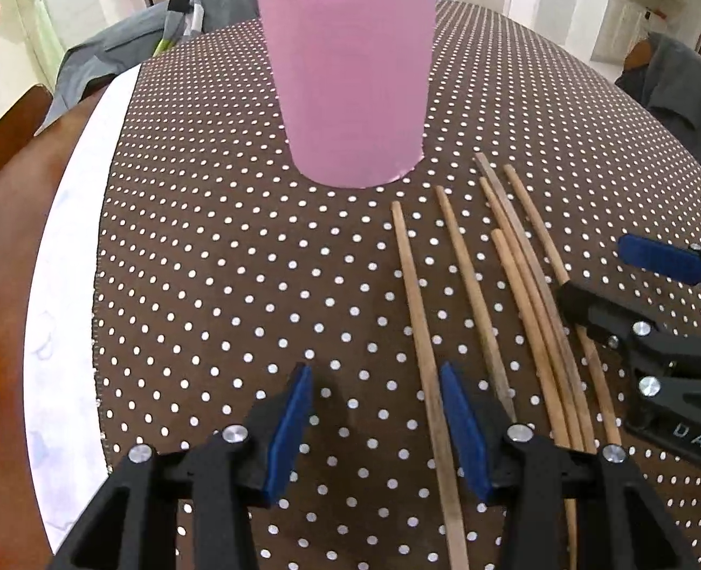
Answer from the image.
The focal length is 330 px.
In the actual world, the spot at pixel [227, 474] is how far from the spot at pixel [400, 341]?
approximately 8.6 cm
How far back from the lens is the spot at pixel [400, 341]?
approximately 13.0 cm
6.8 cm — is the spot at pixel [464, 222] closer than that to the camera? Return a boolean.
false
